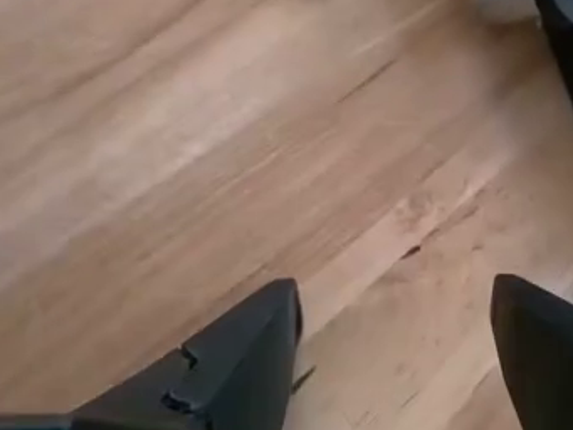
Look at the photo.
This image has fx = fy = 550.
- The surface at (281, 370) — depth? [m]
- ~0.093 meters
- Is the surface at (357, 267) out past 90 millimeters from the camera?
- Yes
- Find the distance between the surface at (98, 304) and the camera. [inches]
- ~4.4 inches
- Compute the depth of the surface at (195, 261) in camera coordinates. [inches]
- ~4.8 inches
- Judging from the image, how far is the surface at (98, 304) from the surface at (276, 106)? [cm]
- ~5.7 centimeters
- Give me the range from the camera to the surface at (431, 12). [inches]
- ~5.7 inches
